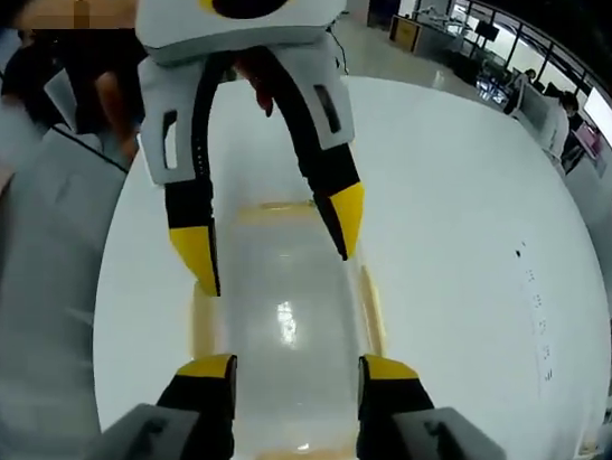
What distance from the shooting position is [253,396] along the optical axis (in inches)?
6.46

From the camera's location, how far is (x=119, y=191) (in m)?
0.29

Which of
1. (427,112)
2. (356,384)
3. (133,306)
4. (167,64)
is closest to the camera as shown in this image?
(167,64)

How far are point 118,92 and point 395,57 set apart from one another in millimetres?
3874

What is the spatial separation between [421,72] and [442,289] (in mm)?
3738

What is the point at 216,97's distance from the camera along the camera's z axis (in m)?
0.41

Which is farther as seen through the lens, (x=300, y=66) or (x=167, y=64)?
(x=300, y=66)

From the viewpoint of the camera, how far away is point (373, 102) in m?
0.42

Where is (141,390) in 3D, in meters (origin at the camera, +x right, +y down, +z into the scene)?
(-0.162, 0.157, 0.150)

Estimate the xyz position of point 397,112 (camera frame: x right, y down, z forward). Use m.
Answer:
(0.186, -0.238, 0.407)

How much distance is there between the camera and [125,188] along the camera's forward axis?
0.913 feet

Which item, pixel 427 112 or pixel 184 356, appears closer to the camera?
pixel 184 356

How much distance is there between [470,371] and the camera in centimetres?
17.5

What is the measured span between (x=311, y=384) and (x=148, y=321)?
0.569ft

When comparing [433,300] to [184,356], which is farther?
[433,300]

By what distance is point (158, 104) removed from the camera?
0.08m

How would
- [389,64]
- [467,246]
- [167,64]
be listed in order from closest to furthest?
[167,64]
[467,246]
[389,64]

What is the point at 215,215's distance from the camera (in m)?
0.26

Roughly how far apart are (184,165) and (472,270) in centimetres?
30.9

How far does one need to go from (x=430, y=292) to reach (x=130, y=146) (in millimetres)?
956

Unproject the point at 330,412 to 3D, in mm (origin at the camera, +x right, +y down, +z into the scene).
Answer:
(24, 158, 160)

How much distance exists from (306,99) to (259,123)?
29.0cm

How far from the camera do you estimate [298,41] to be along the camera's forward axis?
0.08 metres
